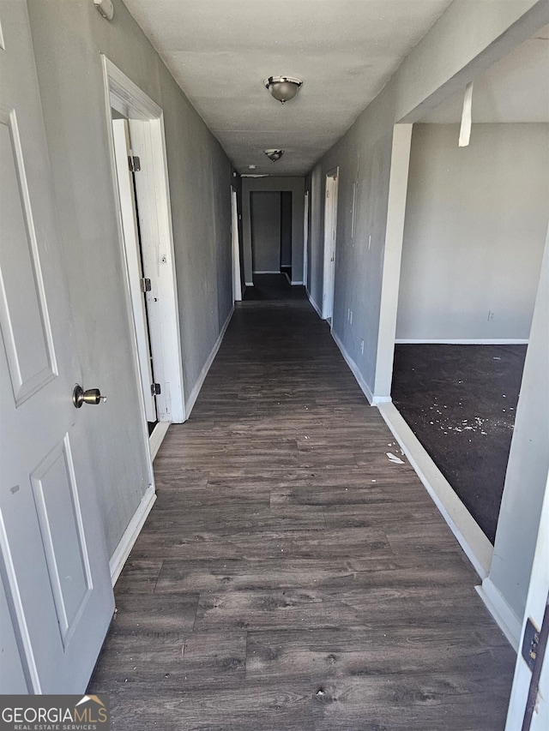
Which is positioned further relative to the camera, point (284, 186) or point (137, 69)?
point (284, 186)

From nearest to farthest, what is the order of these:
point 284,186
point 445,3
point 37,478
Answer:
point 37,478 → point 445,3 → point 284,186

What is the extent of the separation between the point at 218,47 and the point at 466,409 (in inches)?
116

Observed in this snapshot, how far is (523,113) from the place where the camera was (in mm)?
4020

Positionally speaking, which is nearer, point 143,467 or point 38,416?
point 38,416

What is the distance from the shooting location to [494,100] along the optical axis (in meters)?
3.52

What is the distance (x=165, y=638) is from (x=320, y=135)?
476 centimetres

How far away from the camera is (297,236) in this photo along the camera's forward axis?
32.1ft

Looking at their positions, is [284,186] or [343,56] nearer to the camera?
[343,56]

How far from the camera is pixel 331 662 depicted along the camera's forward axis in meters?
1.46

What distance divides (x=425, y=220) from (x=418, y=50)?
269 centimetres

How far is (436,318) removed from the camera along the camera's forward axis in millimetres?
5156

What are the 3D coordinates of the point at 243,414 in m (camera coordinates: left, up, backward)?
(0.24, -0.38, -3.36)

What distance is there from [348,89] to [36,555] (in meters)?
3.31

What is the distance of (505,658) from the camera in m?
1.47

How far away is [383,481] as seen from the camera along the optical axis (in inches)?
97.3

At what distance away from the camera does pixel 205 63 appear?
2.55m

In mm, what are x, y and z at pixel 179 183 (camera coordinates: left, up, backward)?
(671, 1287, -3059)

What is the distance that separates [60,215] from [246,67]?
6.06 feet

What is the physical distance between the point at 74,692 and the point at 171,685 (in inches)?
11.8

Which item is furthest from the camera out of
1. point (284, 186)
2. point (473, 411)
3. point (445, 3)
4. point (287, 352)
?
point (284, 186)

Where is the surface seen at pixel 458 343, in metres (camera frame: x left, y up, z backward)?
(-2.21, 0.27, -5.19)

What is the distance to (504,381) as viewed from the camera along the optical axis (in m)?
3.98
